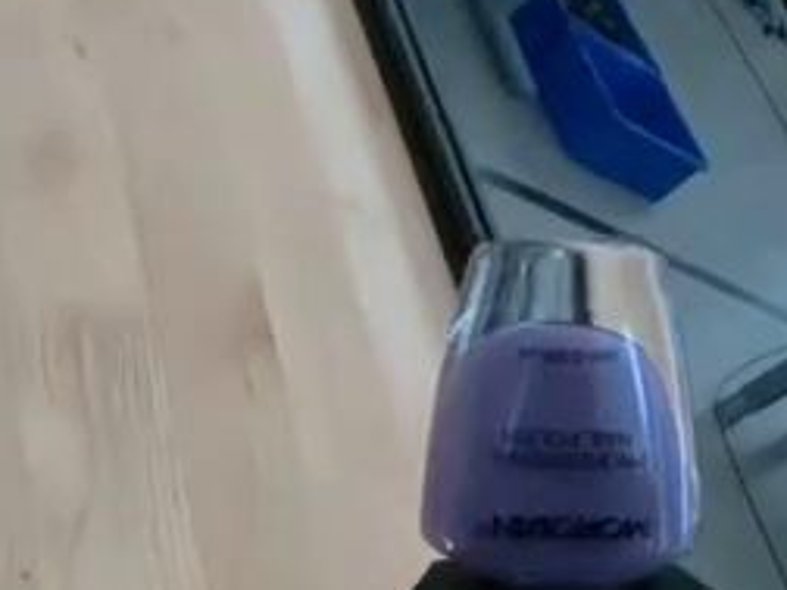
required jaw opening for the purple nail polish bottle ... 2.4 cm
